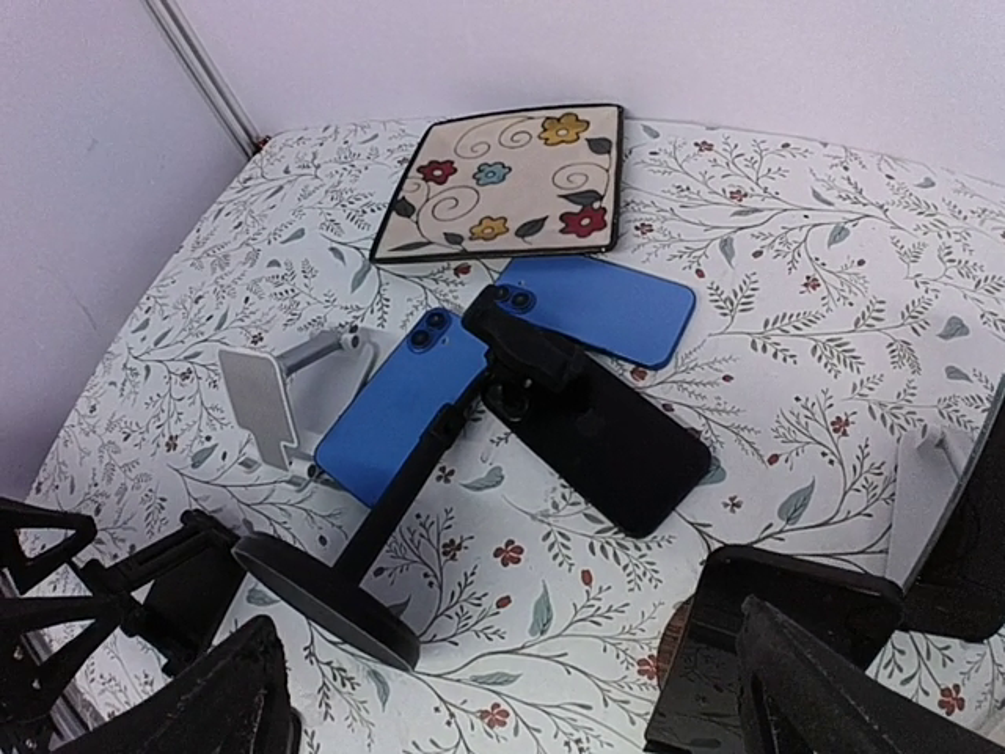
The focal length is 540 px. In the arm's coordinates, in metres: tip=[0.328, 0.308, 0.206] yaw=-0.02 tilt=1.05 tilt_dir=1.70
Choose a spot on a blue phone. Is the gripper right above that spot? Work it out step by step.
Blue phone: at (437, 360)
Going straight down, the gripper lands at: (603, 670)
Error right in the picture ≈ -0.096 m
Error up in the picture ≈ 0.207 m
Picture right, in the arm's axes = (cos(yaw), sin(yaw)) = (cos(-0.02), sin(-0.02)) = (1.000, -0.020)
Picture up, in the arm's axes = (-sin(yaw), cos(yaw)) = (0.020, 1.000)
Move = error right × picture right + error up × picture up = -0.096 × (1.000, -0.020) + 0.207 × (0.020, 1.000) = (-0.092, 0.209) m
Goal = tip + move = (0.328, 0.308) + (-0.092, 0.209) = (0.236, 0.517) m
Length of the move = √((-0.092)² + 0.209²) = 0.228 m
Lined up (within 0.02 m)? 0.228 ≥ 0.02, so no
